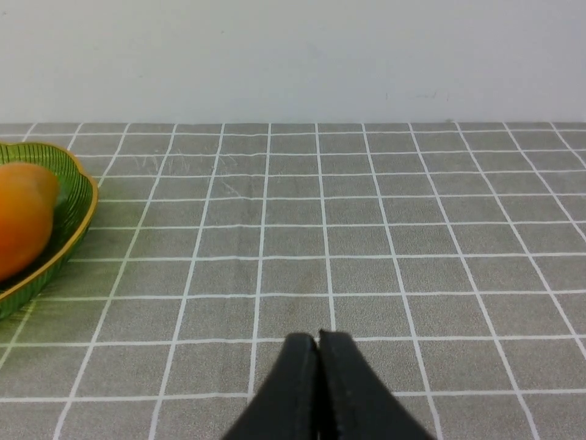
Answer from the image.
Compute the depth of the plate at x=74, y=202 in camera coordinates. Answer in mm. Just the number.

415

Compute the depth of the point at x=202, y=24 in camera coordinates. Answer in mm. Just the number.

510

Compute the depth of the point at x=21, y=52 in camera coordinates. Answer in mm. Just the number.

532

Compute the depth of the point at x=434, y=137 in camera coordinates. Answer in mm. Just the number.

537

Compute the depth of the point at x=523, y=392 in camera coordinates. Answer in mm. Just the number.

295

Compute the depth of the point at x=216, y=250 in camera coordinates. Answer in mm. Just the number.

397

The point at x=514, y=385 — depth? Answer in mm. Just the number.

298

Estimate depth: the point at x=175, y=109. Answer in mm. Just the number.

563

